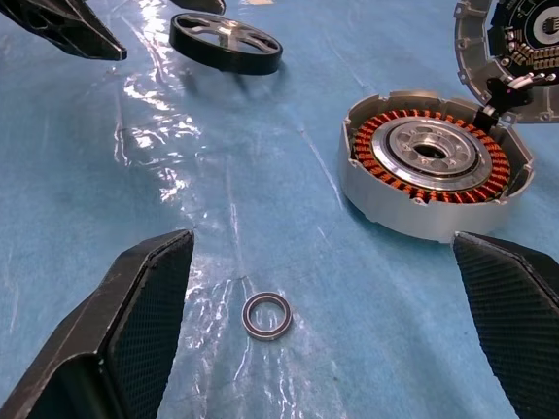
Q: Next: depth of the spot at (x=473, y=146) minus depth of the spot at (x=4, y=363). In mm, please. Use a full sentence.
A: From the camera, the spot at (x=473, y=146) is more distant than the spot at (x=4, y=363) by 47 millimetres.
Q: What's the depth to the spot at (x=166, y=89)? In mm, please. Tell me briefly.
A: The spot at (x=166, y=89) is at a depth of 271 millimetres.
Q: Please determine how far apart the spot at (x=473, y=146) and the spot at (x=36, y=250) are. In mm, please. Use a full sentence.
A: The spot at (x=473, y=146) and the spot at (x=36, y=250) are 215 millimetres apart.
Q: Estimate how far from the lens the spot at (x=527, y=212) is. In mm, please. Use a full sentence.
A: Seen from the camera, the spot at (x=527, y=212) lies at a depth of 199 millimetres.
